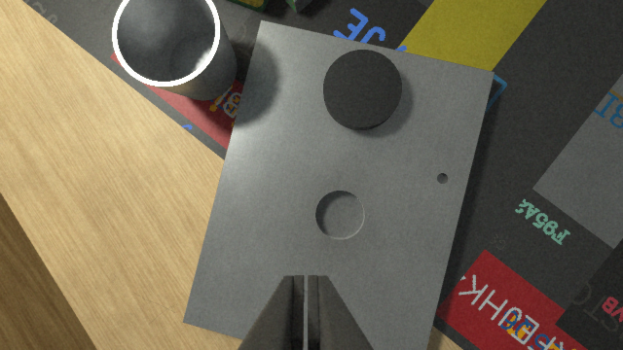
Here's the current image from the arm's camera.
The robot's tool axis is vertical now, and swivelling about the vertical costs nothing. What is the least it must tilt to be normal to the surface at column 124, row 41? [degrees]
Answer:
about 85 deg
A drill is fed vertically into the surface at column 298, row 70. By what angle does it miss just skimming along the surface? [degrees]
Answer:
about 90 deg
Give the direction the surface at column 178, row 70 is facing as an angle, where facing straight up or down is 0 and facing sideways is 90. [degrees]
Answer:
about 0 deg
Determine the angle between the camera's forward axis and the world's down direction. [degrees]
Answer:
about 4 deg
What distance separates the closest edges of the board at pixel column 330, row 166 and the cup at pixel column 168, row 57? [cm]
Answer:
about 1 centimetre
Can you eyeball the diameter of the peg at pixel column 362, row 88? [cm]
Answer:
about 5 centimetres
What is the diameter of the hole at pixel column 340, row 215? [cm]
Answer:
about 3 centimetres
